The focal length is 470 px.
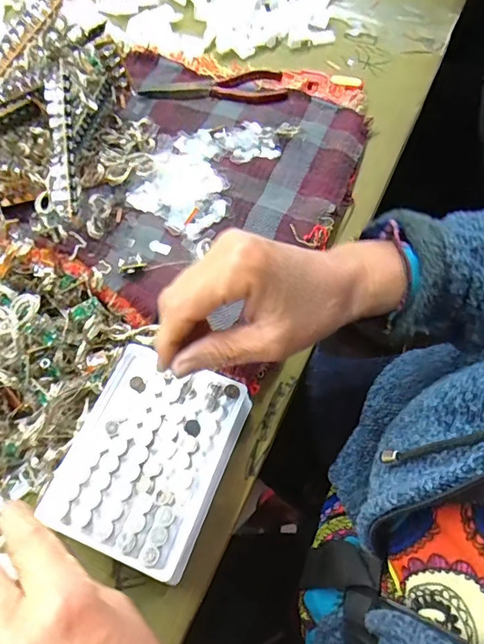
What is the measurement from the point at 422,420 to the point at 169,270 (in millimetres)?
221

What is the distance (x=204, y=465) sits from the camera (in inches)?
11.91

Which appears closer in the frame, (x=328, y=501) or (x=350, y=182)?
(x=328, y=501)

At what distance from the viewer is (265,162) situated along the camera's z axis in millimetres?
450

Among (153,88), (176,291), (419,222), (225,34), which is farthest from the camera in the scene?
(225,34)

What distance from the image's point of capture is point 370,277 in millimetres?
275

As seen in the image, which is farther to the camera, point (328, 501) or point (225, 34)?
point (225, 34)

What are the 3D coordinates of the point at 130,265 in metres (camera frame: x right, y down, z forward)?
(-0.087, -0.044, 0.361)

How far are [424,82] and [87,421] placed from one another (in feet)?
1.754

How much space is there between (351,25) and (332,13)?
0.101ft

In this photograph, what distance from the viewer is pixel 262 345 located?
0.247 m

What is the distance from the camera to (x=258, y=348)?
24.8 centimetres

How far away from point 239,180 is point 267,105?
0.358ft

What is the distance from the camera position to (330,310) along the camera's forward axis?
0.843 feet

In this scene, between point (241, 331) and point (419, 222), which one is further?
point (419, 222)

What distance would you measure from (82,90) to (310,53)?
299 mm

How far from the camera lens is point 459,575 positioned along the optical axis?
22.5 cm

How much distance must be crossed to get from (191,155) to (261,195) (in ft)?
0.269

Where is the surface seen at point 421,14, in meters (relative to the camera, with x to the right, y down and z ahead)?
(0.234, -0.402, 0.618)

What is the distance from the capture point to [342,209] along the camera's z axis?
43.4cm

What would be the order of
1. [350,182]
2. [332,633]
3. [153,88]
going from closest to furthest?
[332,633]
[350,182]
[153,88]

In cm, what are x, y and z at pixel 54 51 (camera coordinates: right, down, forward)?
(-17.0, -24.5, 42.0)

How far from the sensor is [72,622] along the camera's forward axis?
0.193m
